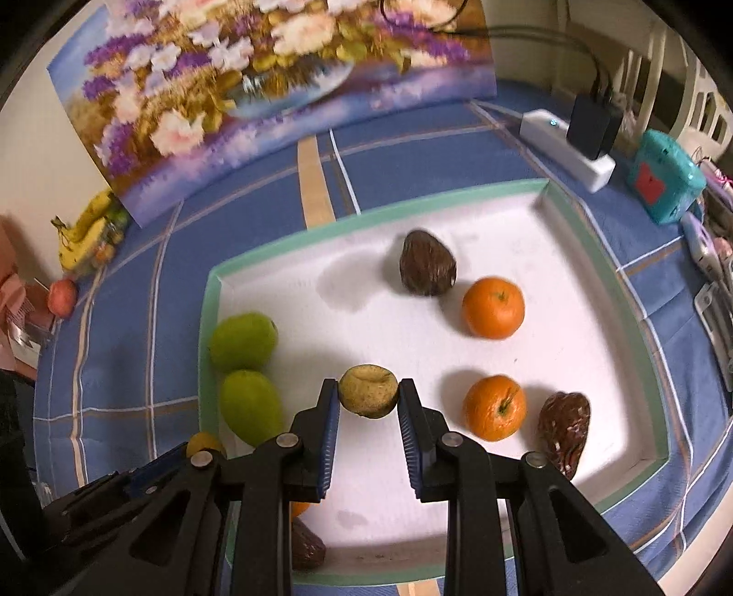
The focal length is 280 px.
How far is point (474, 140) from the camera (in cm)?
25.0
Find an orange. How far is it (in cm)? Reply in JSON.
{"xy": [495, 406], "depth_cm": 12.5}
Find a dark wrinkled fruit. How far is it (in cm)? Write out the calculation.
Pixel: (426, 262)
Endpoints: (399, 262), (455, 262)
Apparent span = 455 − 399 = 56 px
Physical span ≈ 3.6 cm
Distance from the camera = focal length × physical span ÷ apparent span = 280 × 3.6 ÷ 56 = 18.0 cm
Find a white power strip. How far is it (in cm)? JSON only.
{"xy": [540, 129], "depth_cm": 21.2}
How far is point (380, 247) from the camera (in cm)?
21.1
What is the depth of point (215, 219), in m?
0.277
